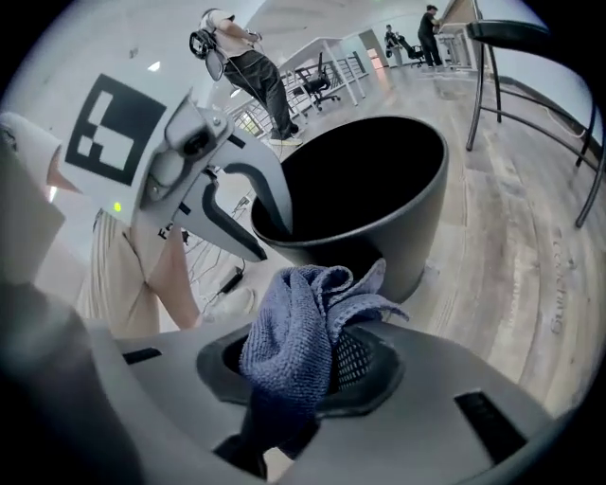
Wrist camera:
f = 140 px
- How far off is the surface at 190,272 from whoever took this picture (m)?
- The surface at 190,272 sits about 0.923 metres away.
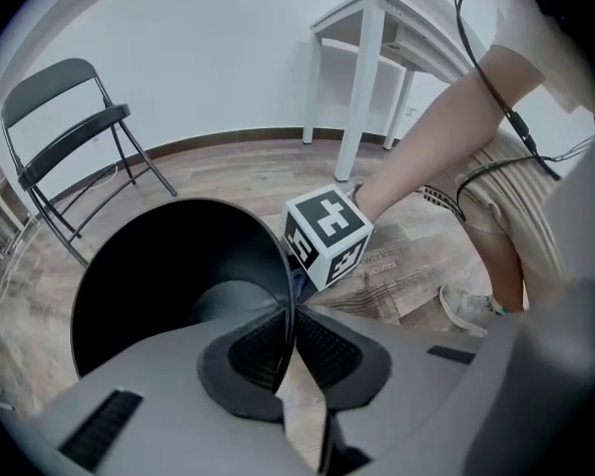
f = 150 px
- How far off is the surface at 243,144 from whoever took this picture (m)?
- The surface at 243,144 sits about 0.897 metres away.
